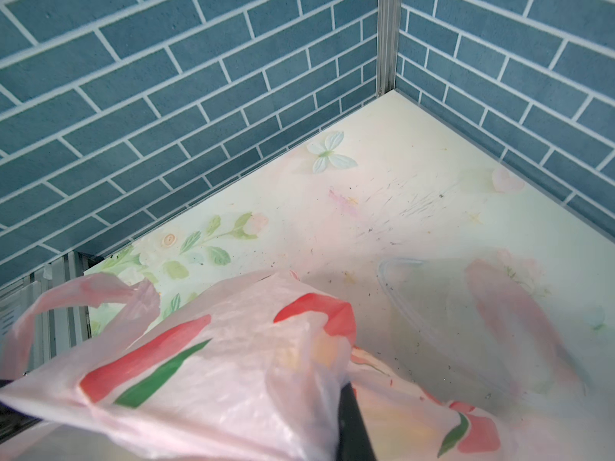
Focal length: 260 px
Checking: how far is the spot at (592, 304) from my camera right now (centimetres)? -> 30 cm
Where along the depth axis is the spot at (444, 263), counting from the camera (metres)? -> 0.37 m
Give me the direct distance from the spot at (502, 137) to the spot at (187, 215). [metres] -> 0.60 m
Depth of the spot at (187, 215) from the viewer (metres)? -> 0.52 m
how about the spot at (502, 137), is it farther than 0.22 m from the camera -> yes
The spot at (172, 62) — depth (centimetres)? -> 41 cm
